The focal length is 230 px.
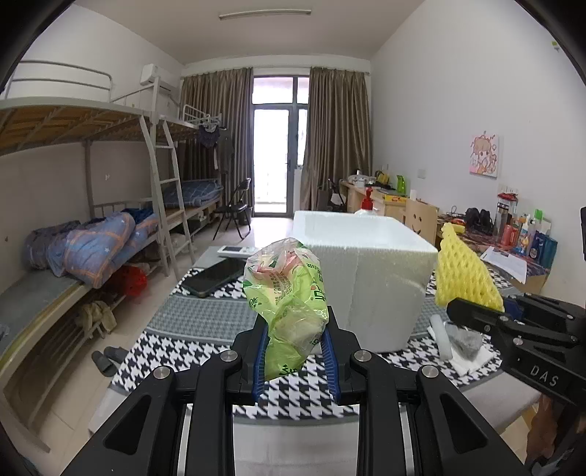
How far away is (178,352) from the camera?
0.901ft

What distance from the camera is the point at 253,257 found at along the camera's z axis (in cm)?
13.8

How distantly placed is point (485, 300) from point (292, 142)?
3.922 meters

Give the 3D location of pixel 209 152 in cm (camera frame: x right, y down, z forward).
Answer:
(-144.8, -175.3, 335.6)

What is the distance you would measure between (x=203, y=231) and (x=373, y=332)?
321.5 centimetres

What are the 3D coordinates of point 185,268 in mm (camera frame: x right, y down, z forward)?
(-1074, 130, 2024)

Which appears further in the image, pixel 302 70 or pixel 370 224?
pixel 302 70

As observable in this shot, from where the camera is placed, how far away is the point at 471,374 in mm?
223

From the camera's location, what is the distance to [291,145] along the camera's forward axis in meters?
3.532

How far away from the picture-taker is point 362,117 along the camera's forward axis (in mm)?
3151

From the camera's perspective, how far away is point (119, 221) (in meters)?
1.135

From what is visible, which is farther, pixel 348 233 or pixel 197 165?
pixel 197 165

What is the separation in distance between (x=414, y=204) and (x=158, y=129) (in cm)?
234.8

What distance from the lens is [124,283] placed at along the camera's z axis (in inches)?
54.45

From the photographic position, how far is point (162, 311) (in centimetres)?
35.0

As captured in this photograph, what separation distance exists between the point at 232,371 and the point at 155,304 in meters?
1.782

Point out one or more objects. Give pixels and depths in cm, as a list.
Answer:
- dark phone (216, 276): 46.6 cm
- white foam box (366, 264): 23.4 cm
- crumpled green plastic bag (288, 293): 10.7 cm
- remote (234, 251): 58.4 cm

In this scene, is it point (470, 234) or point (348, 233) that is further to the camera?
point (470, 234)
